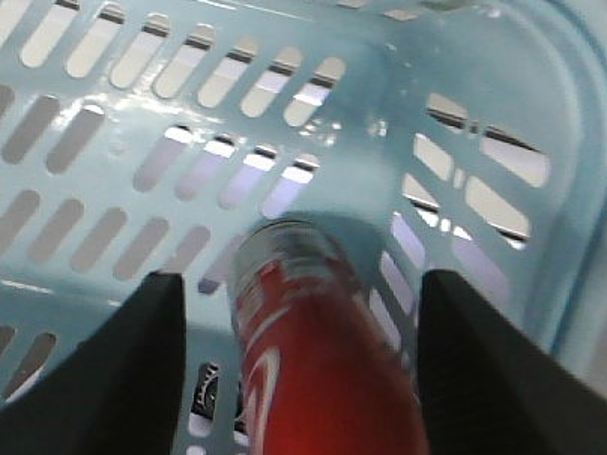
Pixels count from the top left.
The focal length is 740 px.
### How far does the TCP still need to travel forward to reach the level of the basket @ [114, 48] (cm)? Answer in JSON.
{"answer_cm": 18.4}

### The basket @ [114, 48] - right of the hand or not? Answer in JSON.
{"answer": false}

